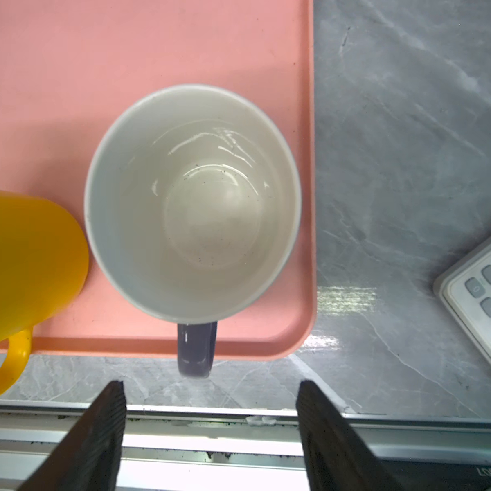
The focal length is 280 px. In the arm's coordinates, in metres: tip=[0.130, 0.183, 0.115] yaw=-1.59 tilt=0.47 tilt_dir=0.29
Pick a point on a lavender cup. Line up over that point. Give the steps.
Lavender cup: pixel (193, 203)
Where the gripper would land: (234, 311)
Error right in the image ~ -0.028 m
Error up in the image ~ 0.070 m
Image right, in the arm's axes = (cos(yaw), sin(yaw)) = (cos(-1.59), sin(-1.59)) = (-0.019, -1.000)
Image up, in the arm's axes = (-sin(yaw), cos(yaw)) = (1.000, -0.019)
Move = error right * image right + error up * image up = -0.028 * (-0.019, -1.000) + 0.070 * (1.000, -0.019) = (0.071, 0.027) m
Goal = tip + move = (0.130, 0.183) + (0.071, 0.027) = (0.201, 0.210) m
Distance to move = sqrt(0.071**2 + 0.027**2) = 0.076 m
Lined up before the move (within 0.02 m)? 0.076 >= 0.02, so no
